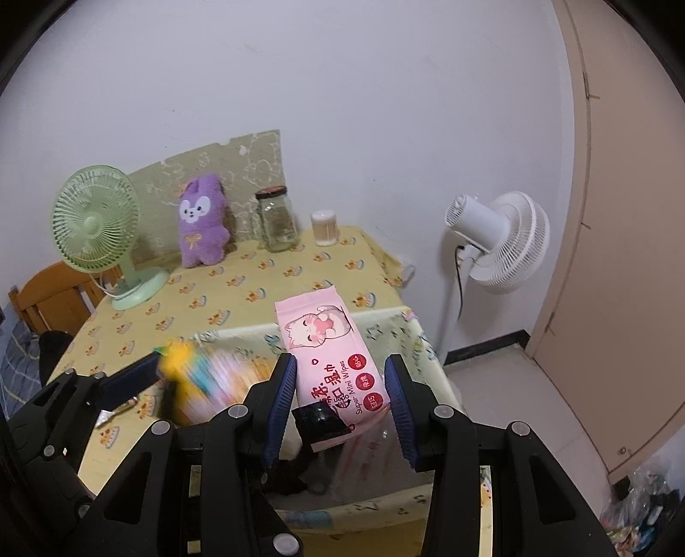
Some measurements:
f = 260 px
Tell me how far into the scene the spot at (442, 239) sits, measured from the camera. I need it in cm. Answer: 76.7 cm
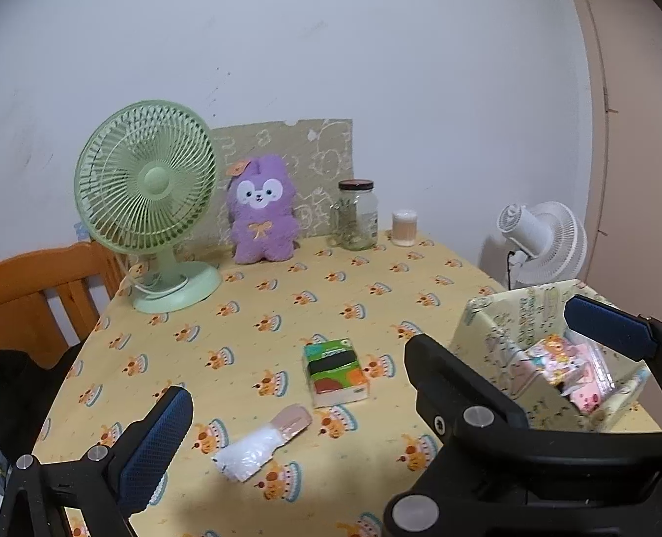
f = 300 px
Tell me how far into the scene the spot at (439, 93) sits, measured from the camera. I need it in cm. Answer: 66.1 cm
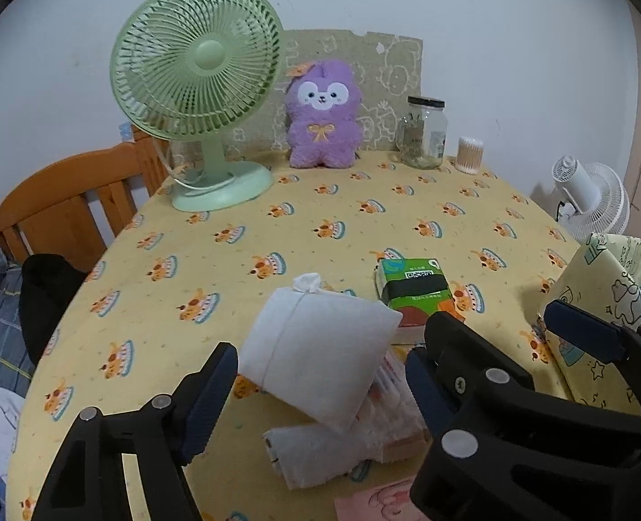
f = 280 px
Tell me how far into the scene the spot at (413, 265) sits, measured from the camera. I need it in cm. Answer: 21.7 cm
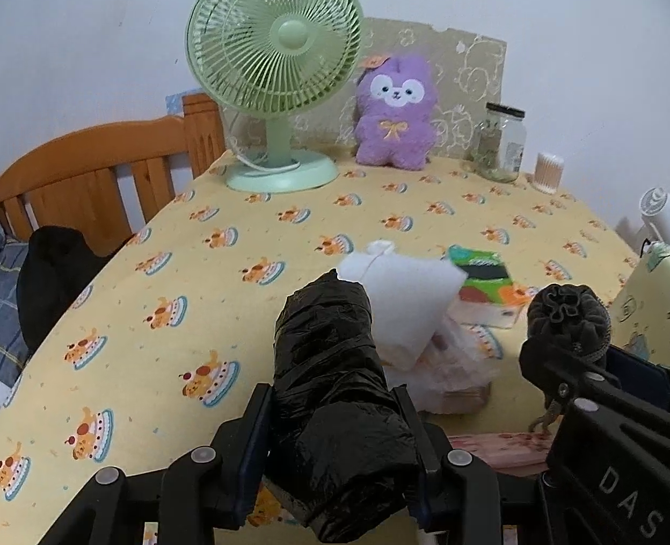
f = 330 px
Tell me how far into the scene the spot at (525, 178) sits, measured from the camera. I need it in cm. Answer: 58.1 cm
